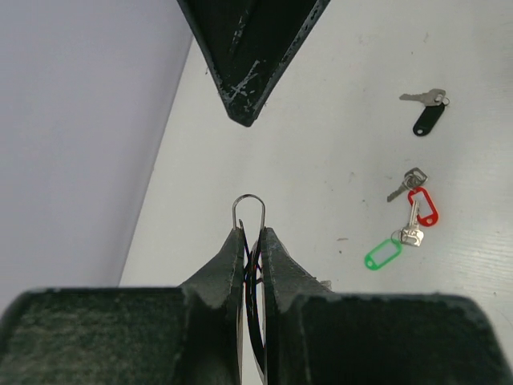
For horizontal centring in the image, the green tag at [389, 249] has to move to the left.
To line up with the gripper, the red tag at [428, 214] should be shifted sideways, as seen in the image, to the left.
